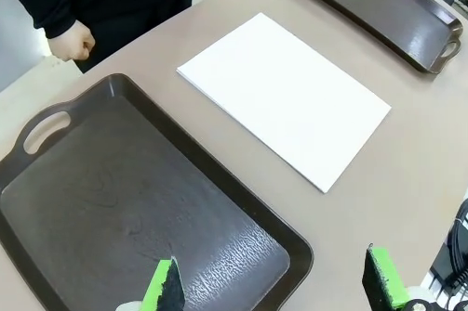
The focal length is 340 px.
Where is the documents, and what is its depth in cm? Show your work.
Location: (285, 96)
Opposite edges: (221, 38), (358, 150)
Size in pixels = sqrt((358 - 221)**2 + (150 - 38)**2) = 177 px
Physical size ~ 29.6 cm
Distance = focal length * physical size / size in pixels = 340 * 29.6 / 177 = 56.9 cm
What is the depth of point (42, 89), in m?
1.469
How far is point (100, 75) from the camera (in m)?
0.477
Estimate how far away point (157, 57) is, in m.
0.512
